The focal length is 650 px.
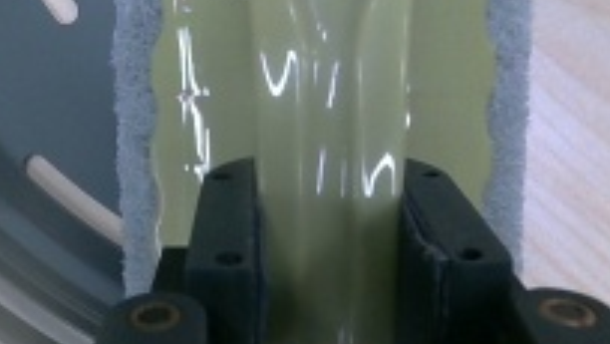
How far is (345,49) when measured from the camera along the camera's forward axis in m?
0.09

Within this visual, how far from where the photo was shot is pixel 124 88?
0.382 ft

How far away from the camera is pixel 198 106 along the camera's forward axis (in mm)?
108

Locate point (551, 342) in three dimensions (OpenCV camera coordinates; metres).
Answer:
(0.025, 0.018, 0.068)

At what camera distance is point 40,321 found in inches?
8.00

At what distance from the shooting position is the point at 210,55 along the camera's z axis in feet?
0.34

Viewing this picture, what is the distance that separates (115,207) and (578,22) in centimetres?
15.3

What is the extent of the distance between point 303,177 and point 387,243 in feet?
0.05

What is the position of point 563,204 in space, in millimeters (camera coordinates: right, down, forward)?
(80, 10, 209)

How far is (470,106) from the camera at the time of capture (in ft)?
0.39

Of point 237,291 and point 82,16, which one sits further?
point 82,16

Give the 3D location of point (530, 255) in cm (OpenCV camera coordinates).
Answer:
(7.1, 2.7, 21.0)

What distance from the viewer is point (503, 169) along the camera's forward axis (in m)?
0.13

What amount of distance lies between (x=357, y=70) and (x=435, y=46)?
0.03m

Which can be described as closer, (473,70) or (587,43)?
(473,70)

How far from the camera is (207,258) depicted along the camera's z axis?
0.251ft

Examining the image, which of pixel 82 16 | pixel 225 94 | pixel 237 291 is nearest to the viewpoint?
pixel 237 291

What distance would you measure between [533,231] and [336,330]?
0.14 metres

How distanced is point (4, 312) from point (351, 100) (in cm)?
13.2

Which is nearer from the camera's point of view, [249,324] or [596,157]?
[249,324]

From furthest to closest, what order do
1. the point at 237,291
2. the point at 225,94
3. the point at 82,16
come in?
the point at 82,16
the point at 225,94
the point at 237,291

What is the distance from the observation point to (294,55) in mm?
90
